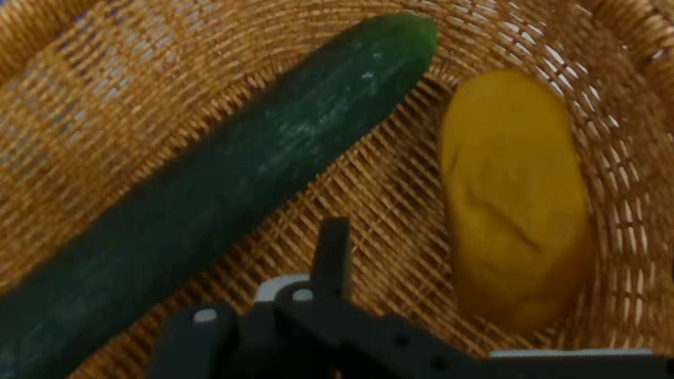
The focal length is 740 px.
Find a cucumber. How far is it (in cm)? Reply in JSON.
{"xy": [220, 190], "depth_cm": 25.9}
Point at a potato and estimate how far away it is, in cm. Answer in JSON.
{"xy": [513, 195], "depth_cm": 23.7}
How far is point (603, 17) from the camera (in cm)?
26.0
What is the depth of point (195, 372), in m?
0.111
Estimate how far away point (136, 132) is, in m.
0.311
